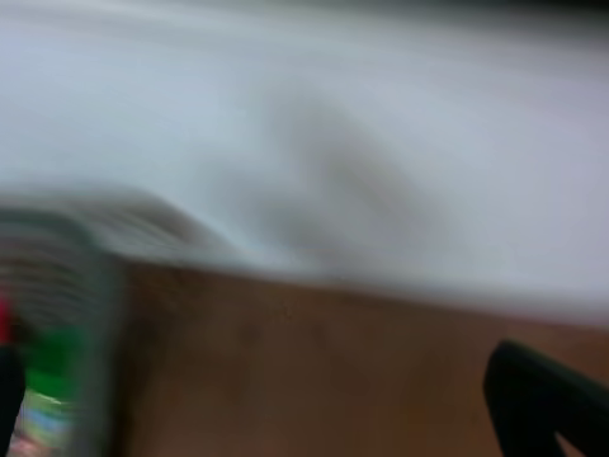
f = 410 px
The 3D distance between the spot at pixel x=128, y=236 and the white wall at x=367, y=127 comes to 35.3 centimetres.
The spot at pixel x=278, y=404 has a depth from the camera of 51.2 centimetres.
distance from the spot at pixel x=112, y=278 to the container at x=99, y=305 is roughly 2.2 centimetres
The depth at the container at x=99, y=305 is 26.7 centimetres.
